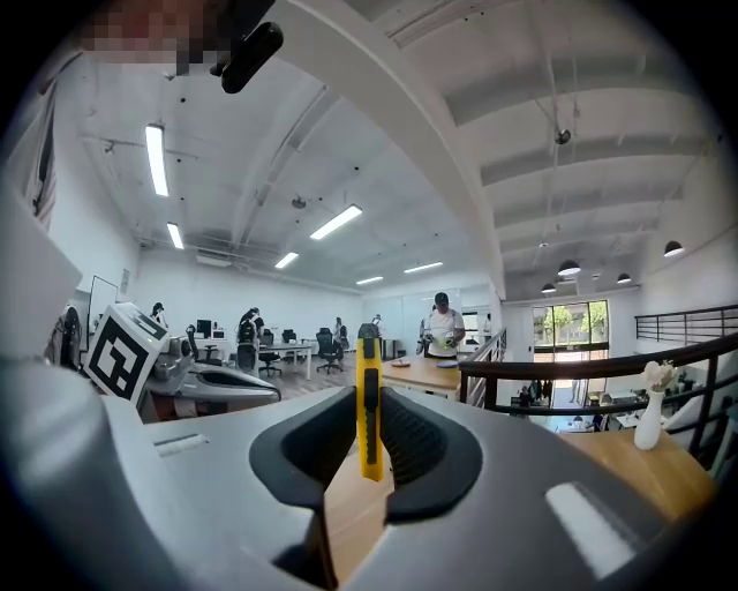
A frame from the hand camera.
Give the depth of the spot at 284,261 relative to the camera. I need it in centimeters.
It's about 410.9 cm away.
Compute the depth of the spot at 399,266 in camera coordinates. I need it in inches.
Roughly 247.9 in from the viewpoint.
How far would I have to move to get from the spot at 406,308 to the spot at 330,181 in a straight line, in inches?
About 180.1 in, straight-line.
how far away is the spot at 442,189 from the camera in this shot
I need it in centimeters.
Maybe 107.3 cm.
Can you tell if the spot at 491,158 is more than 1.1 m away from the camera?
yes
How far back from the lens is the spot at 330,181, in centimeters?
The spot at 330,181 sits about 268.3 cm away.
